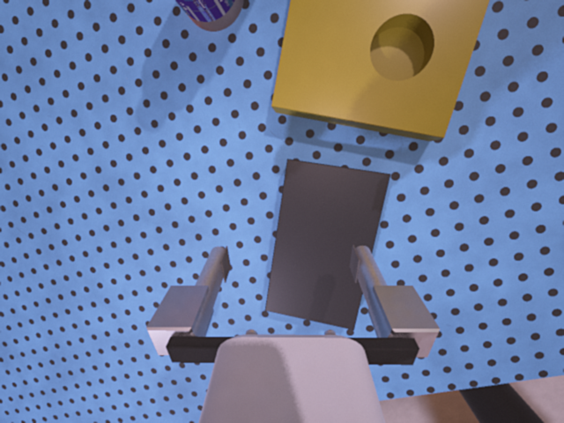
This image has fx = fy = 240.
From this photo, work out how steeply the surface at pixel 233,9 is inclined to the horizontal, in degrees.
90 degrees.
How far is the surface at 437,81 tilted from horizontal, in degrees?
0 degrees.
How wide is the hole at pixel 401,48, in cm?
5 cm.
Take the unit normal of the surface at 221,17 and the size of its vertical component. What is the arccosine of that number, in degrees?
89 degrees.
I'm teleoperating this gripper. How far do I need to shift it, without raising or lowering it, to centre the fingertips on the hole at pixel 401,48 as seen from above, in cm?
17 cm.
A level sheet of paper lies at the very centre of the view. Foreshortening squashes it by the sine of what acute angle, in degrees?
77 degrees.
